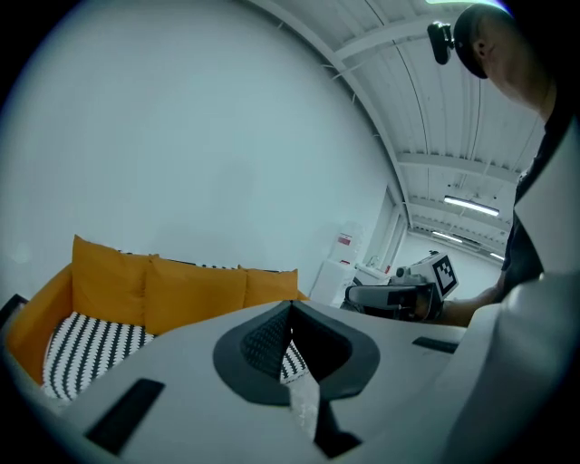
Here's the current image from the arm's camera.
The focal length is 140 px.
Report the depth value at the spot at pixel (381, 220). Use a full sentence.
The spot at pixel (381, 220) appears at a camera distance of 2837 mm.
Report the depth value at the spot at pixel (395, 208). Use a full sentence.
The spot at pixel (395, 208) appears at a camera distance of 3277 mm.
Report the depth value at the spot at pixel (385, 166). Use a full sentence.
The spot at pixel (385, 166) appears at a camera distance of 2056 mm.
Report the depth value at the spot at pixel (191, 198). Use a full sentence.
The spot at pixel (191, 198) appears at a camera distance of 681 mm.
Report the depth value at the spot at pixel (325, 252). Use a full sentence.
The spot at pixel (325, 252) appears at a camera distance of 1522 mm.
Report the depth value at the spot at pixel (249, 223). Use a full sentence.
The spot at pixel (249, 223) appears at a camera distance of 930 mm.
